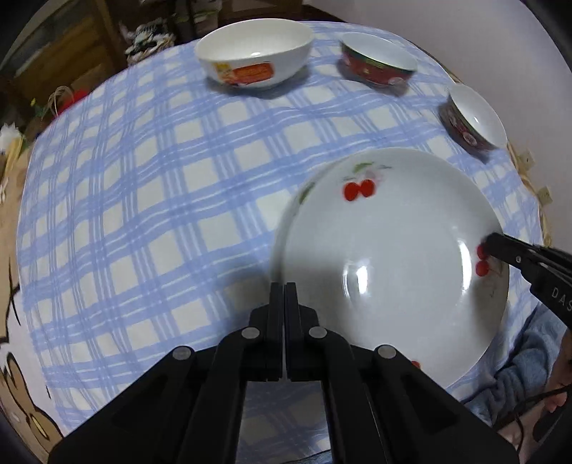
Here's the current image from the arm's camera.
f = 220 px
[request] Which sits further from the lens, point (301,125) or the white cherry plate at (389,257)? Answer in JSON.
[reply] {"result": "point (301,125)"}
[request] Which sits further from the lens, point (161,296) or point (220,178)? Answer in JSON.
[reply] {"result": "point (220,178)"}
[request] Which sits further from the lens, point (409,70) or point (216,382)? Answer in JSON.
[reply] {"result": "point (409,70)"}
